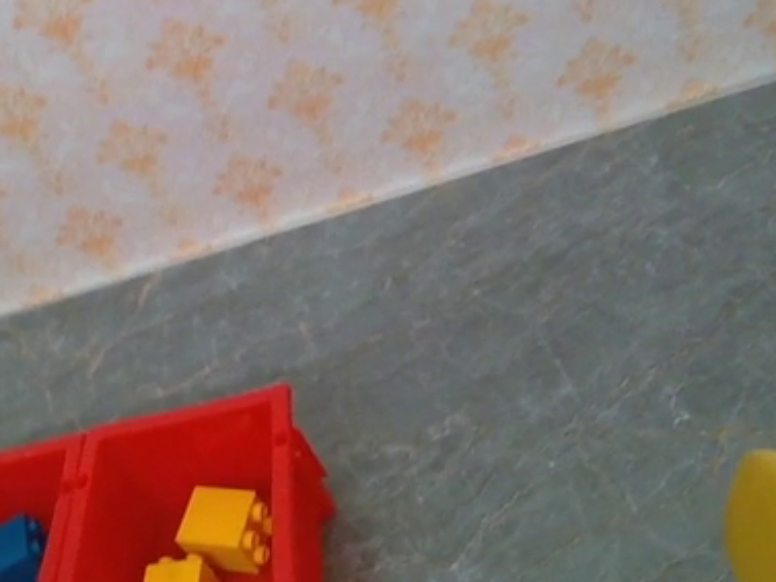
Input: camera to the red tray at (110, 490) distance pls
a. 431 mm
b. 208 mm
Output: a.
Input: How far must the arm move sideways so the gripper is aligned with the red tray?
a. left 114 mm
b. right 114 mm
Output: a.
Input: How should the TCP move vertically in its camera image, up or down, to point straight at the red tray?
a. down
b. up
Output: a.
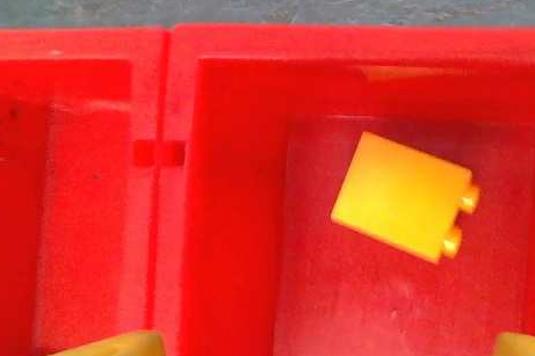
Input: camera to the orange lego at (402, 196) distance pls
a. 149 mm
b. 79 mm
c. 280 mm
d. 524 mm
Output: a.
Input: How far must the arm move sideways so the gripper is aligned with the orange lego at (402, 196)?
a. right 24 mm
b. left 24 mm
Output: a.
